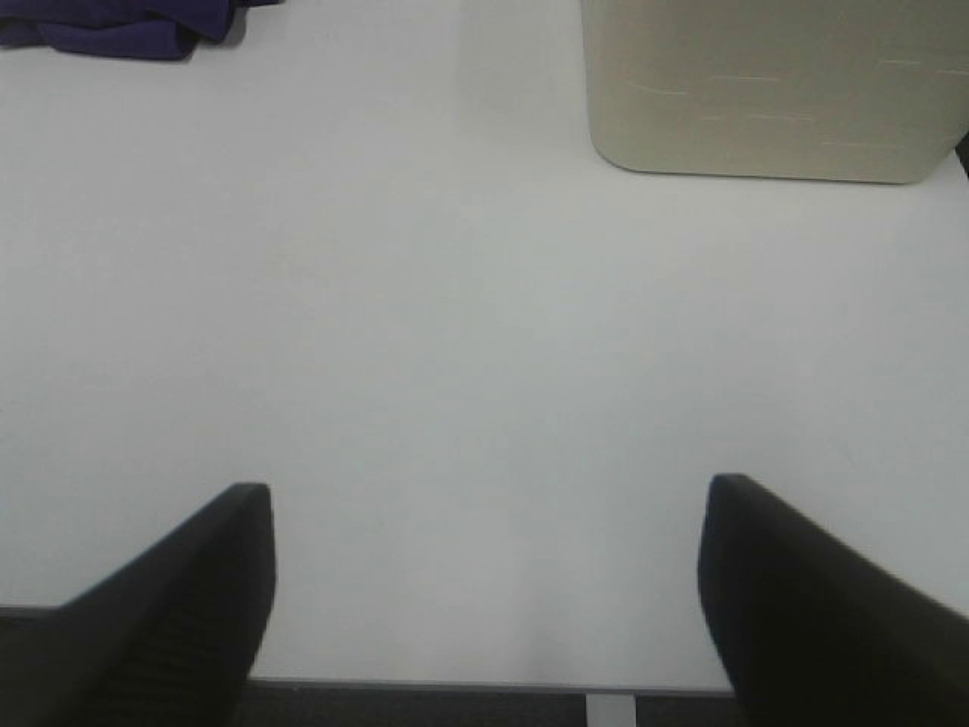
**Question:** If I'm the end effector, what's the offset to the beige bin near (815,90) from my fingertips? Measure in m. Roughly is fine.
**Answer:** Right by 0.19m; up by 0.05m; forward by 0.33m.

